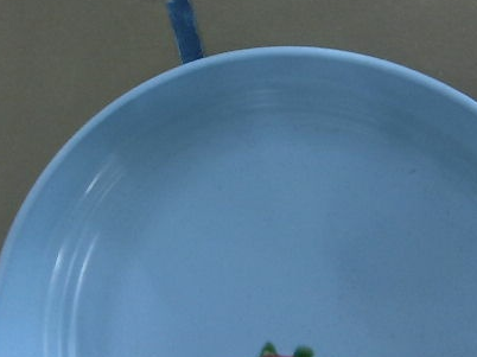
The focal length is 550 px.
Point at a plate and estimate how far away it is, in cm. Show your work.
Position in the image: (272, 212)
Opposite edges: (297, 48), (297, 348)
Size in pixels = 348 - 48 = 300 px
Actual size ≈ 10.0 cm
Depth = focal length * actual size / size in pixels = 550 * 10.0 / 300 = 18.3 cm
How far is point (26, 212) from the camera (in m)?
0.19
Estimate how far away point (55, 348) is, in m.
0.20
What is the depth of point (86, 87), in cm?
21.6
